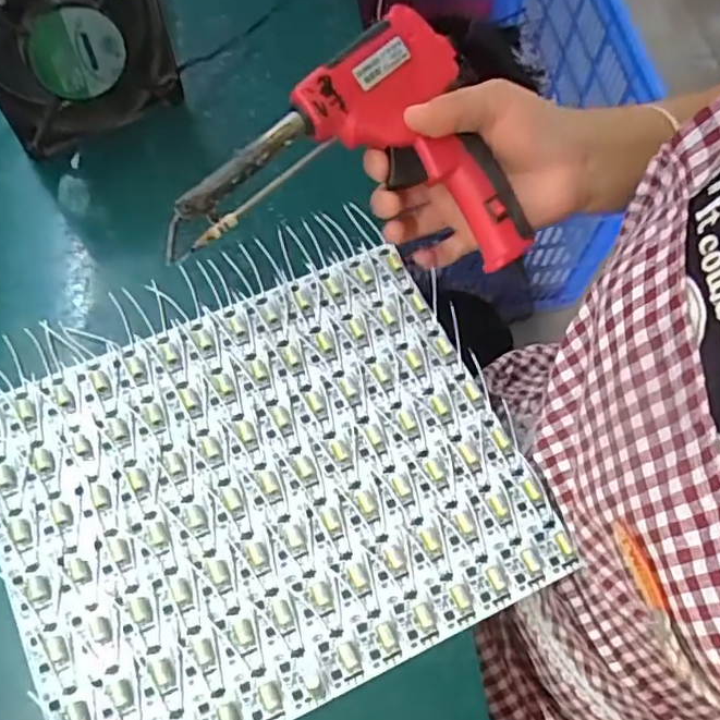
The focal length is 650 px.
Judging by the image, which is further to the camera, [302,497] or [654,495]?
[302,497]

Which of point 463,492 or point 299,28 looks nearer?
point 463,492

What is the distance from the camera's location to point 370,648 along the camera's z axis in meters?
0.33

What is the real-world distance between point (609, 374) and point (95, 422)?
290 mm

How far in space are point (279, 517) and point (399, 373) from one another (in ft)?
0.38

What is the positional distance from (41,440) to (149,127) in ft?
0.81

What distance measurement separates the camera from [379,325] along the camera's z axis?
423 millimetres

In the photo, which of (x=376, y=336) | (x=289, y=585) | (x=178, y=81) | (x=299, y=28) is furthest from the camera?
(x=299, y=28)

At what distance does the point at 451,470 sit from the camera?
376 mm

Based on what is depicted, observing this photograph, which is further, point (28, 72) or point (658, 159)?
point (28, 72)

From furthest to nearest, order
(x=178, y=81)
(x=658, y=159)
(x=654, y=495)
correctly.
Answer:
(x=178, y=81), (x=658, y=159), (x=654, y=495)

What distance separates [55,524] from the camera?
0.36 m

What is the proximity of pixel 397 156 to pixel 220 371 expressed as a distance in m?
0.16

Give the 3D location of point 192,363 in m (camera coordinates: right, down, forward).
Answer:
(-0.104, 0.006, 0.411)

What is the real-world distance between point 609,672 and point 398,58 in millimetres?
364

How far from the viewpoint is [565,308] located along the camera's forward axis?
1275 millimetres

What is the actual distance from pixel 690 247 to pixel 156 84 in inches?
15.37

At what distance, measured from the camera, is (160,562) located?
350 mm

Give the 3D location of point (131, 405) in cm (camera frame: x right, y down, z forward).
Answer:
(-13.8, 3.1, 39.5)

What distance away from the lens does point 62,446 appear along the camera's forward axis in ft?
1.25

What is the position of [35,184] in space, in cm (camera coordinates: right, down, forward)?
(-23.3, -12.1, 49.2)

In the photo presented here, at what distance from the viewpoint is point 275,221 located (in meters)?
0.46

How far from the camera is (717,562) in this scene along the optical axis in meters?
0.21
